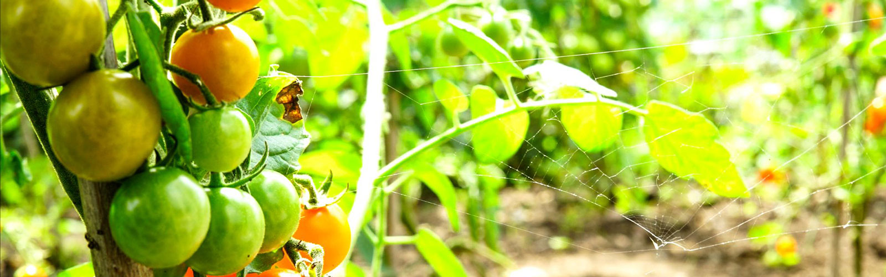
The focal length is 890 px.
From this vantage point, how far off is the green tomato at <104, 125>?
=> From the lens, the green tomato at <104, 125> is about 0.404 meters away.
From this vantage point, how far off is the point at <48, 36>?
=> From the lens, the point at <48, 36> is about 0.402 meters away.
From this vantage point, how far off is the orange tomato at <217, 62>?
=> From the lens, the orange tomato at <217, 62> is about 0.467 meters away.
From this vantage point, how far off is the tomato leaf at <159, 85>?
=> From the lens, the tomato leaf at <159, 85> is about 0.418 meters away.
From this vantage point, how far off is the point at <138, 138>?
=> From the lens, the point at <138, 138> is about 0.412 meters away.
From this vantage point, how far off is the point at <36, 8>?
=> From the lens, the point at <36, 8> is about 0.401 meters away.
